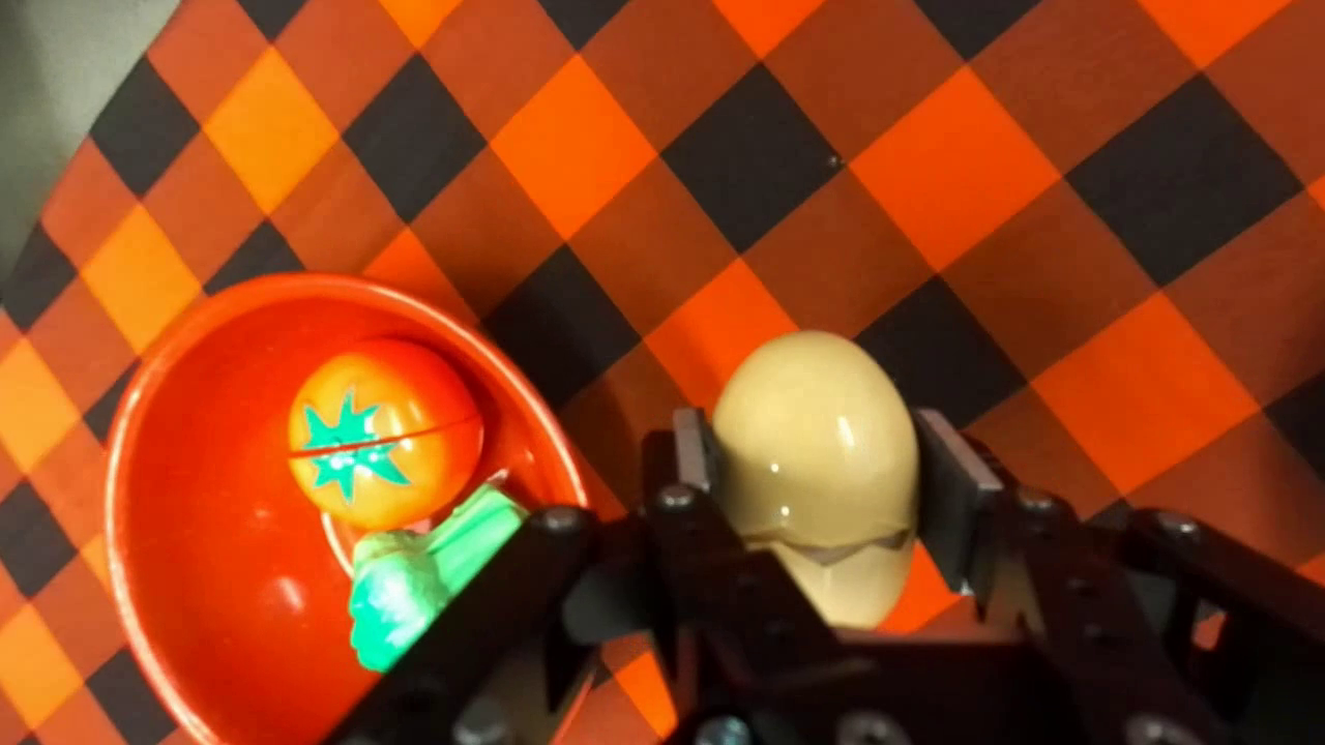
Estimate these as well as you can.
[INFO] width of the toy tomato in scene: 0.057m.
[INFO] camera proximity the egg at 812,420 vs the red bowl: The egg.
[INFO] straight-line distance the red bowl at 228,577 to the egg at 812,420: 0.221m.
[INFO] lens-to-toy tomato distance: 0.220m.
